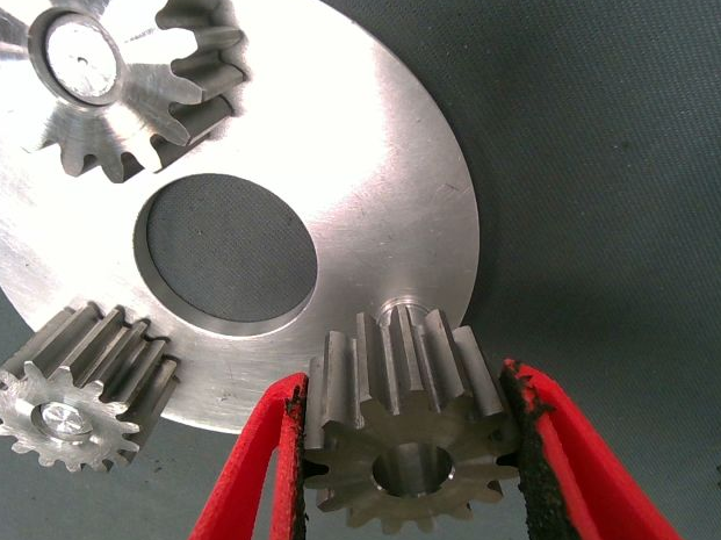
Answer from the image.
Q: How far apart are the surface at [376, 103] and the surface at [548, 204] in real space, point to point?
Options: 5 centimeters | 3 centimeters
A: 5 centimeters
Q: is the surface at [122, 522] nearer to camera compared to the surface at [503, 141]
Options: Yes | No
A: No
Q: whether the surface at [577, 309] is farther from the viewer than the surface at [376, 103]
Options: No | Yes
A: Yes
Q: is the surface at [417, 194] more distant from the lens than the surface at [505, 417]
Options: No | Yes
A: Yes
